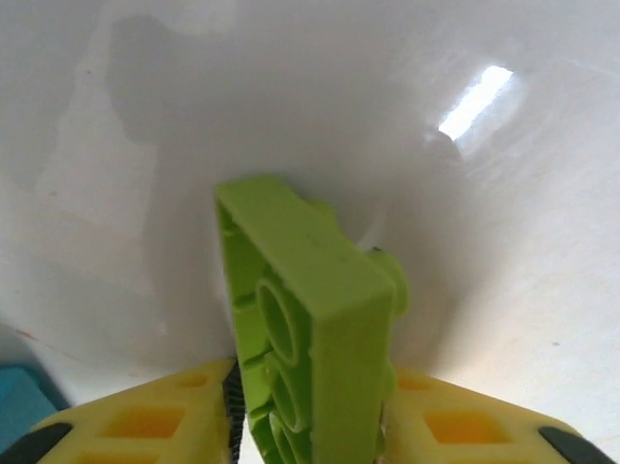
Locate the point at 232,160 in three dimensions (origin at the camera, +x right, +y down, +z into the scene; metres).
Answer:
(-0.012, -0.011, 0.065)

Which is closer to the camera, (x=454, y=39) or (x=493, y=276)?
(x=454, y=39)

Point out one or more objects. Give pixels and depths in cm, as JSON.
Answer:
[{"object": "white table", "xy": [280, 79], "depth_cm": 5.8}, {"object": "lime green brick", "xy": [322, 315], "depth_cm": 4.5}]

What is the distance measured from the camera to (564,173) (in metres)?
0.067

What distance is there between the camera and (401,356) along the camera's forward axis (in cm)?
9.0

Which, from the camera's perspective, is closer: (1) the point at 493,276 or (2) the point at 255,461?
(1) the point at 493,276

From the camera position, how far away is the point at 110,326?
0.084 m

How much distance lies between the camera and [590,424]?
0.104 metres

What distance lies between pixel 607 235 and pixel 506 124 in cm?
3.0

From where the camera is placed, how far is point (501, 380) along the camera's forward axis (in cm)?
9.4

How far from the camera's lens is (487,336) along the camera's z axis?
0.086 m

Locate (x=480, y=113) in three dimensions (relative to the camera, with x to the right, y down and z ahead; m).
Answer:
(0.024, -0.017, 0.061)

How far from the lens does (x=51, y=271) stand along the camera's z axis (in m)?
0.076

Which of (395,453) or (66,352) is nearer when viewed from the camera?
(395,453)

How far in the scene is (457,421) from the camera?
0.071 metres

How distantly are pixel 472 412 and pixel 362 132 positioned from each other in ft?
0.161

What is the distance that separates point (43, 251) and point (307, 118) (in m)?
0.052

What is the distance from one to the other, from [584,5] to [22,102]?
7.7cm
